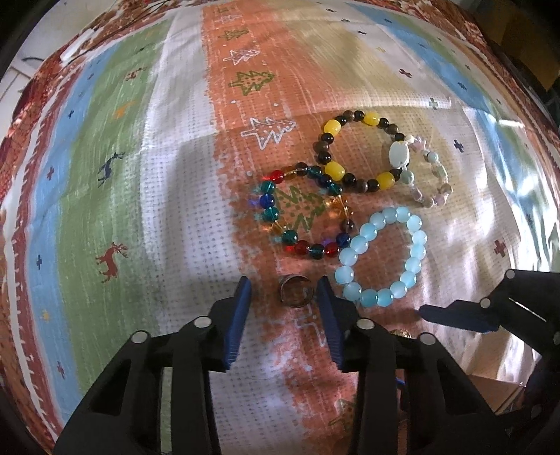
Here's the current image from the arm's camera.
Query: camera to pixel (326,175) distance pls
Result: The depth is 14.4 centimetres.
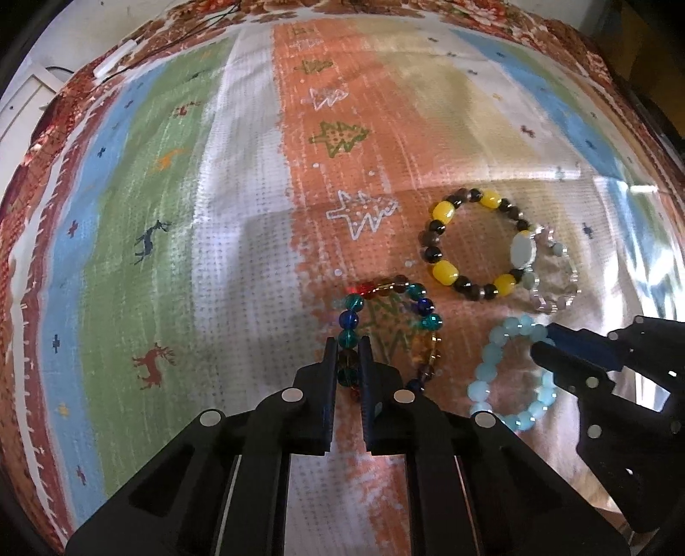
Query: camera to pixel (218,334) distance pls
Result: The depth is 12.6 centimetres.
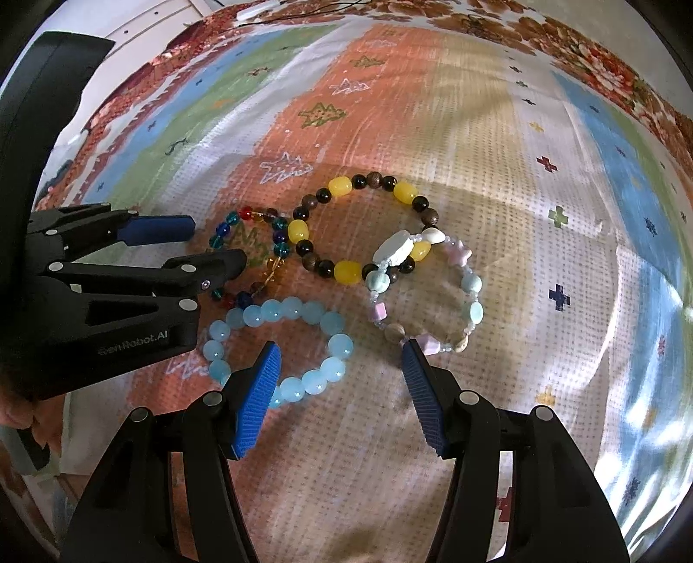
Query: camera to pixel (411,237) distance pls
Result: The depth is 12.8 centimetres.
